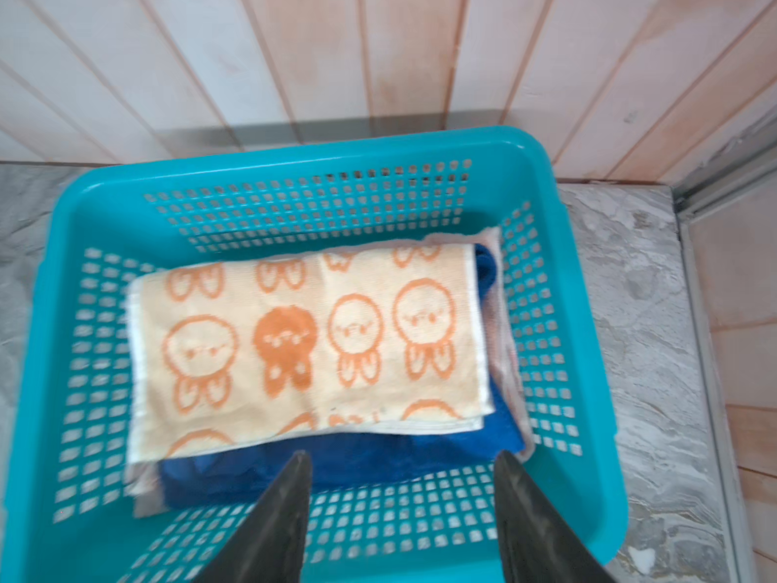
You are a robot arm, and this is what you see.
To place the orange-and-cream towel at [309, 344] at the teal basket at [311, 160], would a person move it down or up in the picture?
Up.
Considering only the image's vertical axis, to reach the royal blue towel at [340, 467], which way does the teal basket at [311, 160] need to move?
Down.
